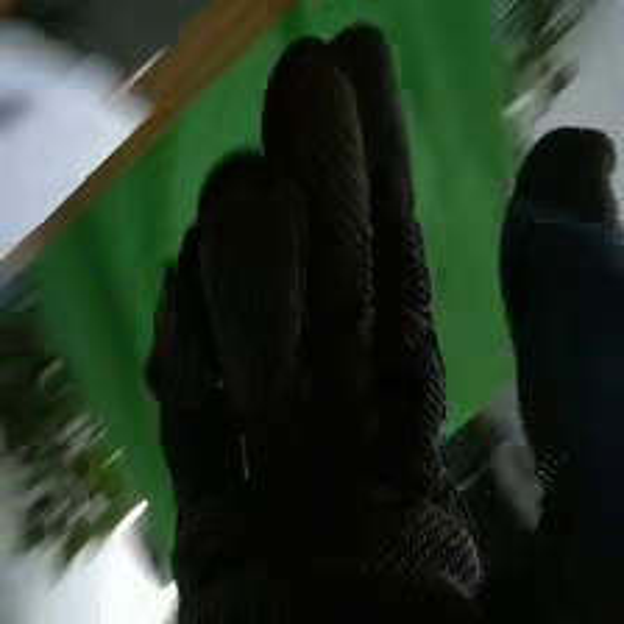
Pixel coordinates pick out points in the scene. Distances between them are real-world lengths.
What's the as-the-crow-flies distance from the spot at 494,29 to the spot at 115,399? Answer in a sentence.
Taking depth into account, the spot at 494,29 and the spot at 115,399 are 1.81 m apart.

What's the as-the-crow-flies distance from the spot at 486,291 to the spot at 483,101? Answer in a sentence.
The spot at 483,101 lies at a distance from the spot at 486,291 of about 0.46 m.

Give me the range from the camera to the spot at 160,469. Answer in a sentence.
The spot at 160,469 sits 1.39 m from the camera.

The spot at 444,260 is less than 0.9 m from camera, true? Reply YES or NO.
NO

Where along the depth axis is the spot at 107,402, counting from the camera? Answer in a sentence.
The spot at 107,402 appears at a camera distance of 1.30 m.

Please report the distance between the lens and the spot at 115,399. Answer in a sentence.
The spot at 115,399 sits 1.31 m from the camera.

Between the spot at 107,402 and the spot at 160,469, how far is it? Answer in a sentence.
The spot at 107,402 lies at a distance from the spot at 160,469 of about 0.27 m.

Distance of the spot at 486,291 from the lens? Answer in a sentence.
The distance from the camera to the spot at 486,291 comes out to 1.39 m.

